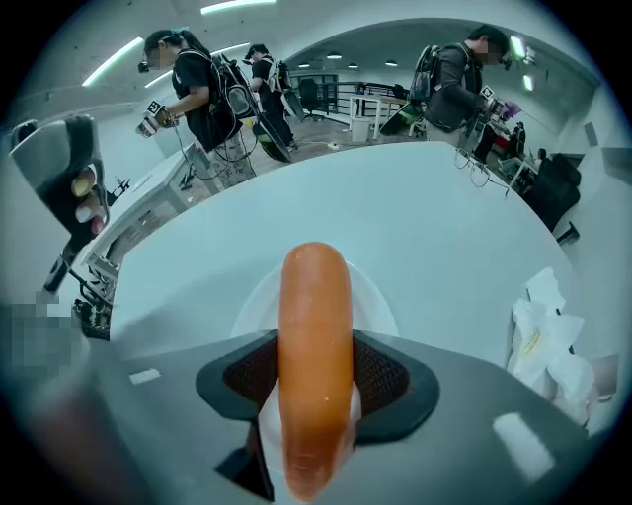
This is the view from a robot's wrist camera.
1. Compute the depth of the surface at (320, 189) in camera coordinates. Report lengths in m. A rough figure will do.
0.22
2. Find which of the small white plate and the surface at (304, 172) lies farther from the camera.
surface at (304, 172)
